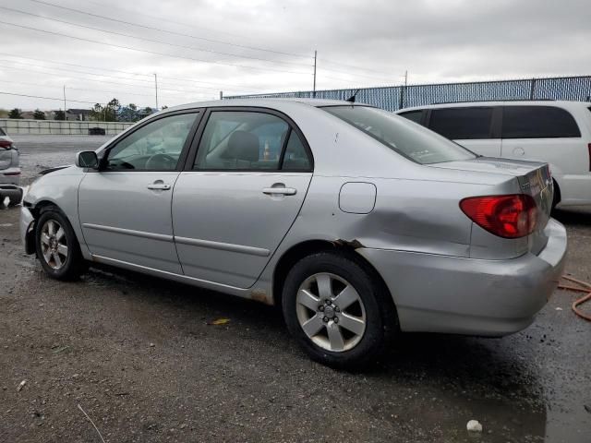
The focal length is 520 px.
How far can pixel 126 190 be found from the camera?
3.94 m

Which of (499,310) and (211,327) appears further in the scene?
(211,327)

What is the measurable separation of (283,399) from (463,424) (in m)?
0.90

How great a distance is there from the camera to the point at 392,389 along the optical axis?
2.79 m

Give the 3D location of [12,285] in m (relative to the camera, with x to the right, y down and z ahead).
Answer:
(-2.51, 0.57, 4.59)

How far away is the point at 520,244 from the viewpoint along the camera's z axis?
2.54 meters

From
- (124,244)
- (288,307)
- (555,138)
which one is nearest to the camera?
(288,307)

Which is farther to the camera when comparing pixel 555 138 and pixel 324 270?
pixel 555 138

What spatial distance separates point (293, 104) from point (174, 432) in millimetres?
2034

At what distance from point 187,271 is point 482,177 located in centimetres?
208

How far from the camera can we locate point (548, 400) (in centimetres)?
270

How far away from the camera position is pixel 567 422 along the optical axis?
2.49 metres

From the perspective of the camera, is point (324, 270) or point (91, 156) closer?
point (324, 270)

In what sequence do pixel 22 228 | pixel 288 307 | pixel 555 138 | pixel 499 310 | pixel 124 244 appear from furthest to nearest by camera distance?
pixel 555 138, pixel 22 228, pixel 124 244, pixel 288 307, pixel 499 310

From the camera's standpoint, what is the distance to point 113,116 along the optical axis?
7206 centimetres

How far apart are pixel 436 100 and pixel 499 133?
9837 millimetres

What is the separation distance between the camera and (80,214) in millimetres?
4289

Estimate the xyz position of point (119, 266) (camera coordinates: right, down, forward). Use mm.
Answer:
(-1421, 362, 4188)

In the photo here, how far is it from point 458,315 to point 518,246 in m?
0.44

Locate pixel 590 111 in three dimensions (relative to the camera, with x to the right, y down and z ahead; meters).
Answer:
(4.01, -1.50, 7.05)

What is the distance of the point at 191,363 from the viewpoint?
3100 mm

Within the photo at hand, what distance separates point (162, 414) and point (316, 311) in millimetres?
992

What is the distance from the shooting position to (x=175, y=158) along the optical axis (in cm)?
376
